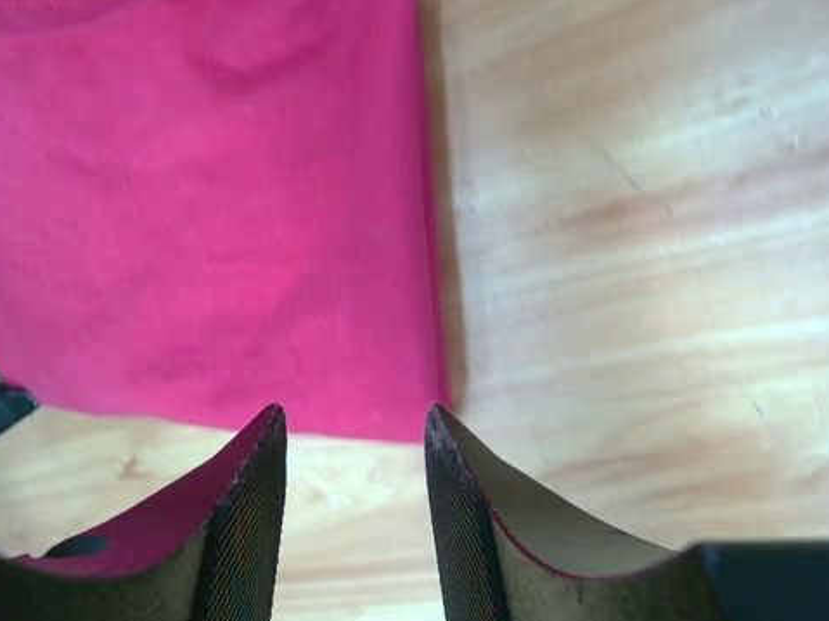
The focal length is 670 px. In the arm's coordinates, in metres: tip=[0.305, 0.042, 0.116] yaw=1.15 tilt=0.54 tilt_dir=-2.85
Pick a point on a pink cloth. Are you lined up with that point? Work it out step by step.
Pink cloth: at (154, 116)
Going straight down, the gripper lands at: (467, 262)
Gap right in the picture ≈ -0.110 m
Gap up in the picture ≈ 0.046 m
Picture right, in the arm's axes = (cos(yaw), sin(yaw)) = (cos(1.15), sin(1.15)) = (0.408, 0.913)
Picture up, in the arm's axes = (-sin(yaw), cos(yaw)) = (-0.913, 0.408)
Move = gap right × picture right + gap up × picture up = -0.110 × (0.408, 0.913) + 0.046 × (-0.913, 0.408) = (-0.087, -0.082) m
Goal = tip + move = (0.305, 0.042) + (-0.087, -0.082) = (0.218, -0.040) m
Length of the move = √((-0.087)² + (-0.082)²) = 0.120 m
Lined up (within 0.02 m)? 0.120 ≥ 0.02, so no
